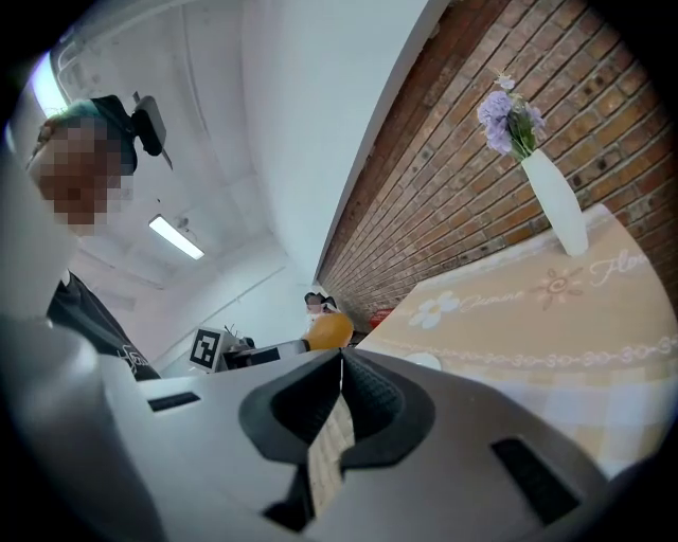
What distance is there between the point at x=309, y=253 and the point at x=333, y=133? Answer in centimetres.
My estimate is 159.0 cm.

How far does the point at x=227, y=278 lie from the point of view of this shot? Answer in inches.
Close to 119.8 in.

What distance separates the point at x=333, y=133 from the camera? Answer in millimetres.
About 666 mm from the camera.

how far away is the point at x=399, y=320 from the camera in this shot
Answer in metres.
Roughly 0.592 m from the viewpoint.

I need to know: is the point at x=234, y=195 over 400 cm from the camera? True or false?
false

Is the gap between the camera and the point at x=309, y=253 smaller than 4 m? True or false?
true

